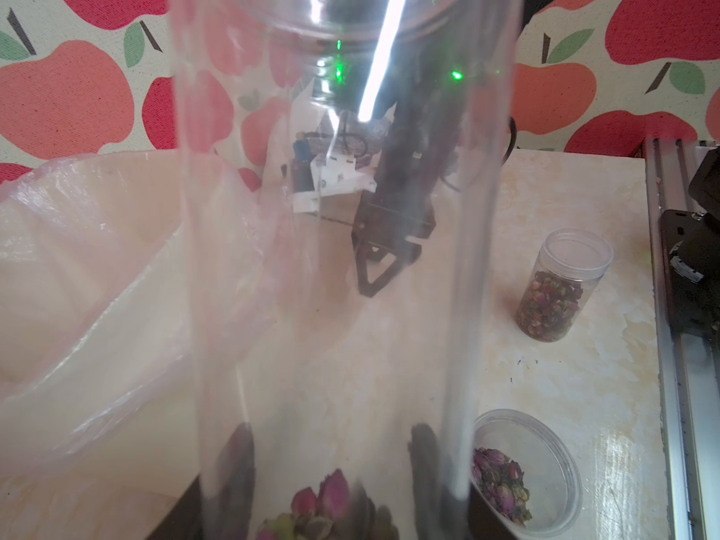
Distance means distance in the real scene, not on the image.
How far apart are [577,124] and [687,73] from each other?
14.2 centimetres

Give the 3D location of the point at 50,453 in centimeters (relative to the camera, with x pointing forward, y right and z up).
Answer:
(11.9, -13.4, -7.5)

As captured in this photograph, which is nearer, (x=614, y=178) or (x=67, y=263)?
(x=67, y=263)

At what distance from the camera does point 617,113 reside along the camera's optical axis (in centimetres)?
59.8

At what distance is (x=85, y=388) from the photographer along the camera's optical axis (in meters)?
0.12

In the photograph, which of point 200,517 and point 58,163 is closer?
point 200,517

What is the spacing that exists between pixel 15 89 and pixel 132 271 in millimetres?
461

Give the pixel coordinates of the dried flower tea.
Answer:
[321, 495]

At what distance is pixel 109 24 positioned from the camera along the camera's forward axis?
1.391 feet

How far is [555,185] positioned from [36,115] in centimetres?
81.0

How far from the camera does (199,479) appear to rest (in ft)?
0.23

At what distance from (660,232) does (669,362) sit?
20.1cm

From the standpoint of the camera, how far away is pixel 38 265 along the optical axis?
0.762 ft

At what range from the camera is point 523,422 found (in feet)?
0.71

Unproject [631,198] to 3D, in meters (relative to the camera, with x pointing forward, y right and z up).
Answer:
(0.515, 0.421, 0.106)

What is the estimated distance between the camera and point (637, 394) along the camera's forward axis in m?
0.34

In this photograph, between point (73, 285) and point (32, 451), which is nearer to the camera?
point (32, 451)

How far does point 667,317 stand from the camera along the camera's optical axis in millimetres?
385
